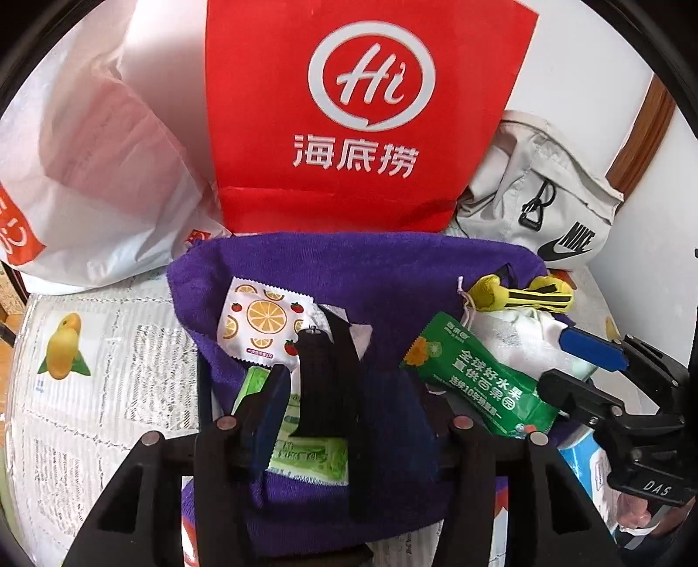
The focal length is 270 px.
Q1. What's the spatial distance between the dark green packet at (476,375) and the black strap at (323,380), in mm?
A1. I get 108 mm.

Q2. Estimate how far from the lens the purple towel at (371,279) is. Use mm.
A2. 225 mm or so.

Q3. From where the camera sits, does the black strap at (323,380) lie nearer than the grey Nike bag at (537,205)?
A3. Yes

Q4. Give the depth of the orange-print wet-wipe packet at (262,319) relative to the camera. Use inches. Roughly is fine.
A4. 7 in, roughly.

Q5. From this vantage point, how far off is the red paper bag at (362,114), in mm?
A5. Somewhere near 152 mm.

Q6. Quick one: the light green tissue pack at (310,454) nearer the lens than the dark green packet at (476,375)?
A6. Yes

